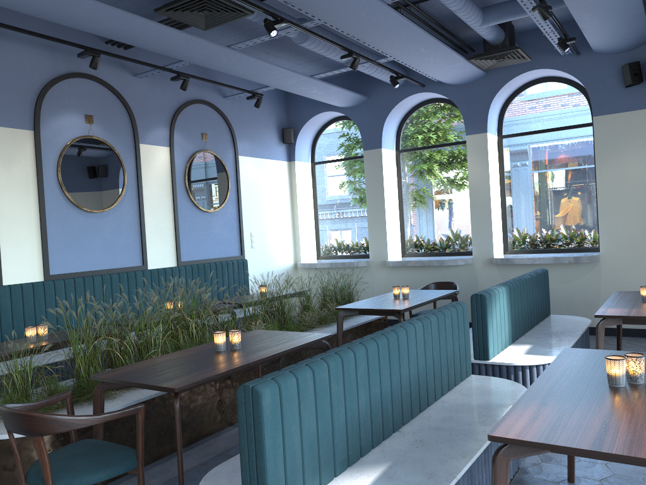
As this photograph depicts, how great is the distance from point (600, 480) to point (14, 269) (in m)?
5.25

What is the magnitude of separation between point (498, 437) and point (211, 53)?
5.08 m

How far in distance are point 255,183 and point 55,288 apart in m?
3.60

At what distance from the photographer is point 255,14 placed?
17.6ft

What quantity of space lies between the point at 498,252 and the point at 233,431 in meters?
4.83

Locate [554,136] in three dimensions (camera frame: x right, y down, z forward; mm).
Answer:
(3126, -1433, 7542)

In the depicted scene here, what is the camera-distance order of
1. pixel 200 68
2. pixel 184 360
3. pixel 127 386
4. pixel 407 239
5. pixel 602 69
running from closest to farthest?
1. pixel 127 386
2. pixel 184 360
3. pixel 602 69
4. pixel 200 68
5. pixel 407 239

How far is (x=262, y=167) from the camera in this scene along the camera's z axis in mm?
8737

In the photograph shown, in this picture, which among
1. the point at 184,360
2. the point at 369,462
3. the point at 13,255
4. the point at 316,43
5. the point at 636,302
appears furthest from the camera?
the point at 316,43

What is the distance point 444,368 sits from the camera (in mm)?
3370

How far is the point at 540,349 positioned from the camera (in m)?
4.41

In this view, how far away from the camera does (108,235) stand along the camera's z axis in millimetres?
6370

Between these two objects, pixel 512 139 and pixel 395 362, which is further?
pixel 512 139

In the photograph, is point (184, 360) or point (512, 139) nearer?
point (184, 360)

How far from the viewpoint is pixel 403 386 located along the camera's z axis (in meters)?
2.89

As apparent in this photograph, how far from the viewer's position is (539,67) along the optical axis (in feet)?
23.4

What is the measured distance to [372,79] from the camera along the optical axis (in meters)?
8.44

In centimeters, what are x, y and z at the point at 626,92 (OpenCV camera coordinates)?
(359, -177, 662)

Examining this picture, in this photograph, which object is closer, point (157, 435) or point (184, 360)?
point (184, 360)

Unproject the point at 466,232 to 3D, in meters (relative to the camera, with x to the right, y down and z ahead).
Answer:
(2.12, -0.15, 8.27)

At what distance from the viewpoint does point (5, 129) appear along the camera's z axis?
5.46 meters

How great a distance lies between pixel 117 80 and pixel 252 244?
302 centimetres

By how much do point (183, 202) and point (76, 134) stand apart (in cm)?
165
